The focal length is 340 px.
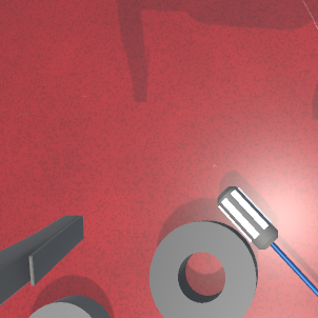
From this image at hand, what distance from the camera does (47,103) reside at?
12.08 inches

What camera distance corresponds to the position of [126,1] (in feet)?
0.97

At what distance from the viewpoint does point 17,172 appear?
0.31 meters

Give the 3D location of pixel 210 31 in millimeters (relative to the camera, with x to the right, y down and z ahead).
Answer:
(42, -103, 267)

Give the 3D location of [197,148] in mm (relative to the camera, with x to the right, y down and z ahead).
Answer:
(30, -8, 257)

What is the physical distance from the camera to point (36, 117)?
0.31 meters

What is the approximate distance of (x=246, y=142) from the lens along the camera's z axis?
245 mm

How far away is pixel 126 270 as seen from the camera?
0.26 metres

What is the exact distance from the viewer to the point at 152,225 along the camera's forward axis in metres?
0.26

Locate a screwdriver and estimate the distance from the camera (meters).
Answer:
(262, 233), 0.215 meters

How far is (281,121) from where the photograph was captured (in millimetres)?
238
